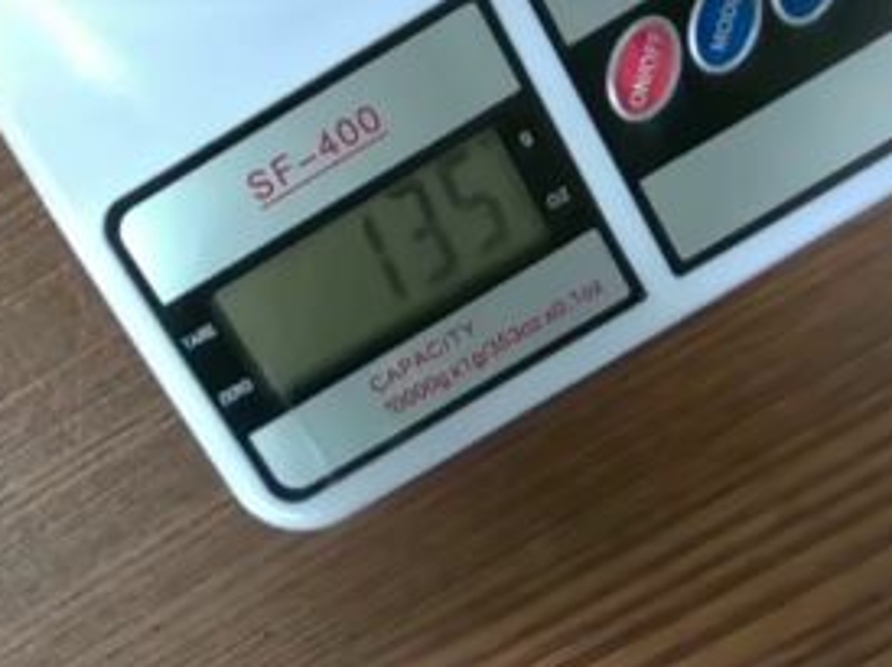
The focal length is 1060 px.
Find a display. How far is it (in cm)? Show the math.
Location: (444, 229)
Edge pixels: (244, 351), (523, 184)
Apparent size = √((523 - 244)² + (351 - 184)²) = 325 px
Real size ≈ 5.0 cm
Distance from the camera = focal length · real size / apparent size = 1060 · 5.0 / 325 = 16.3 cm
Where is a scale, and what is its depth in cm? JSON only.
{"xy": [428, 138], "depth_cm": 16.1}
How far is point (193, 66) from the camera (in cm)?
15.8
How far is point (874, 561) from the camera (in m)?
0.19
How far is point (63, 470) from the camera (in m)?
0.19
